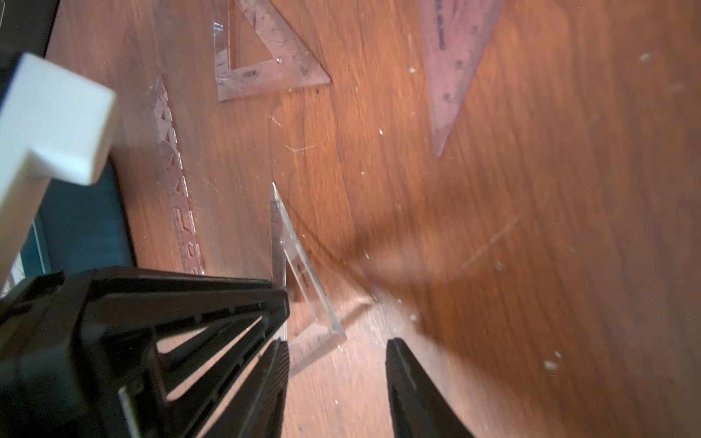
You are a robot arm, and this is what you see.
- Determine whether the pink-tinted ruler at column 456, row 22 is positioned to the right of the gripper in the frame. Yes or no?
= Yes.
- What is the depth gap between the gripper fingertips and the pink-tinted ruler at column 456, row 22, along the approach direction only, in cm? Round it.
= 4
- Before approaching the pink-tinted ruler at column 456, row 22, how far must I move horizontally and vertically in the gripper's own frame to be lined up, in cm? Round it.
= right by 4; up by 10
